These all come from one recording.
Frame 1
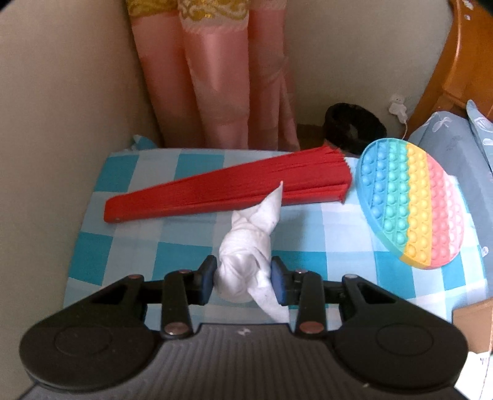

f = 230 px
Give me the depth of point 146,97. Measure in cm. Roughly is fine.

Point 146,97 sits about 37 centimeters away.

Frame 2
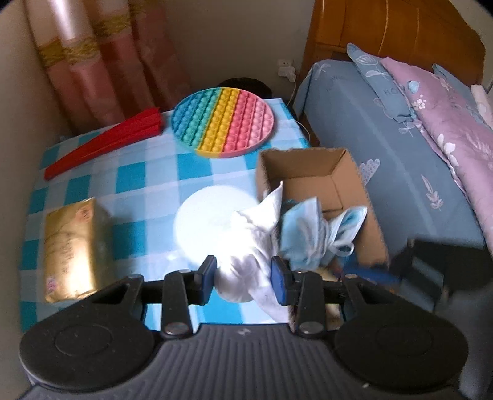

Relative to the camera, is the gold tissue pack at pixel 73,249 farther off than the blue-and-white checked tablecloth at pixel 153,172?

no

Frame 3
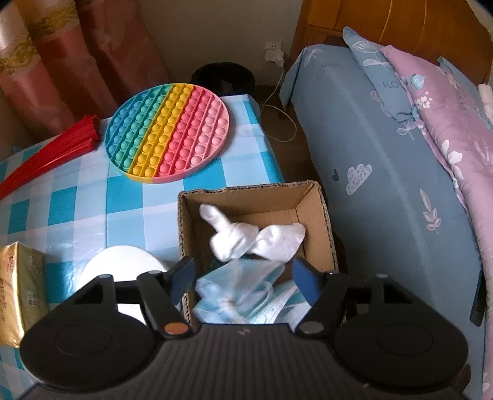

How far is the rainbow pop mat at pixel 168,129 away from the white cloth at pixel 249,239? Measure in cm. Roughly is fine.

About 21 centimeters.

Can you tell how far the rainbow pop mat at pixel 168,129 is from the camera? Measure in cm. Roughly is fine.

I'd estimate 31 centimeters.

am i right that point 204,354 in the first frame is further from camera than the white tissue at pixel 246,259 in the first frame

no

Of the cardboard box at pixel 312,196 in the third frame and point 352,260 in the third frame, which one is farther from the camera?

It would be point 352,260 in the third frame.

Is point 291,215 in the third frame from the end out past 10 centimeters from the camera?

yes

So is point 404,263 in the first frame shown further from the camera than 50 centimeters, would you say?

no

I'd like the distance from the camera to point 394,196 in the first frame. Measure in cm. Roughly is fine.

Point 394,196 in the first frame sits about 24 centimeters away.

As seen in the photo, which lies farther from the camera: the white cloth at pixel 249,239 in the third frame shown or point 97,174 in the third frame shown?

Point 97,174 in the third frame shown, it's more distant.

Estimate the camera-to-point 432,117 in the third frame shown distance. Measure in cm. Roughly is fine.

48 centimeters or so.

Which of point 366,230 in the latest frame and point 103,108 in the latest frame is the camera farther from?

Point 366,230 in the latest frame lies farther out.

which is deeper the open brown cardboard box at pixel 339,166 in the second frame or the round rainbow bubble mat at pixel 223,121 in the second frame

It would be the round rainbow bubble mat.

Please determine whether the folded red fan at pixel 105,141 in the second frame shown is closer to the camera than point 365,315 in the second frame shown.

no

